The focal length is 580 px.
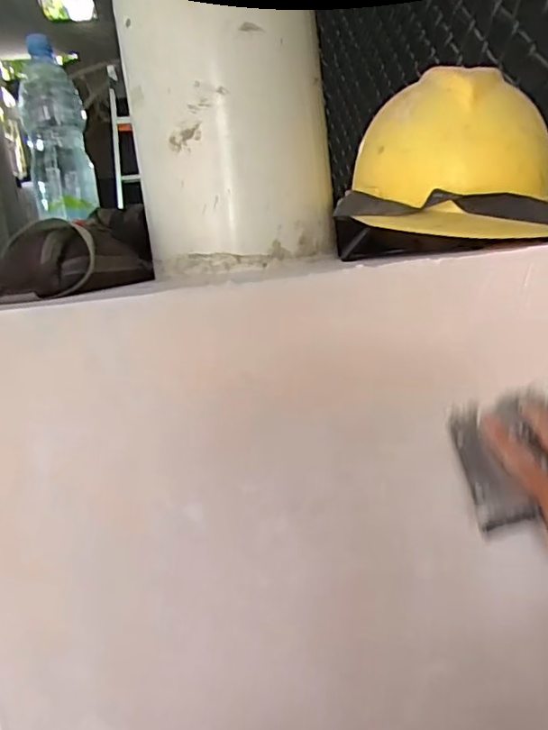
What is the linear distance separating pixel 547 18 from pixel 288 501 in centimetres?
67.9

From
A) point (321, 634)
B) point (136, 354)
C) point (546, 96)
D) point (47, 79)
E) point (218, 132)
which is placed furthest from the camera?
point (47, 79)

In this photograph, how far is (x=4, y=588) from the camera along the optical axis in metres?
0.421

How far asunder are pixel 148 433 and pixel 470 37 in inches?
31.25

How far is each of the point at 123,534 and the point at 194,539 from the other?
0.179 feet

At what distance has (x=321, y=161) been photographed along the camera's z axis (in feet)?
2.020

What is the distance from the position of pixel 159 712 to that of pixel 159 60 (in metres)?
0.593

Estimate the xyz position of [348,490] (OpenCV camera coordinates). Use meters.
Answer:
(0.059, 0.100, 0.460)

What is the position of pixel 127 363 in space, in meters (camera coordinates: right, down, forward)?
(-0.108, -0.001, 0.425)

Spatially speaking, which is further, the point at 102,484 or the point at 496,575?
the point at 496,575

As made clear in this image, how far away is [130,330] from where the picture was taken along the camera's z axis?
41.9 cm

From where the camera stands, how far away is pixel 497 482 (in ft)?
1.527

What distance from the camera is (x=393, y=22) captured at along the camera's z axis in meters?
1.117

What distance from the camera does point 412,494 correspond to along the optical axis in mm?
474

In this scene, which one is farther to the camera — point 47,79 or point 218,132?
point 47,79

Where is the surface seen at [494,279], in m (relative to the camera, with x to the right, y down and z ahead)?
(0.176, -0.068, 0.459)

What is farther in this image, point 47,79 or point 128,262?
point 47,79

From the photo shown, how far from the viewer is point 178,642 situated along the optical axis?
474mm

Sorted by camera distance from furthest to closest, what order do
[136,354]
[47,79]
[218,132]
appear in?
[47,79], [218,132], [136,354]

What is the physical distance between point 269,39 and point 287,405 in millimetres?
364

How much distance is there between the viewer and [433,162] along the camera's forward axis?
503 millimetres

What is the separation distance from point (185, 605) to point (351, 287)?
287 mm

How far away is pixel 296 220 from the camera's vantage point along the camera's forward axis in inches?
23.49
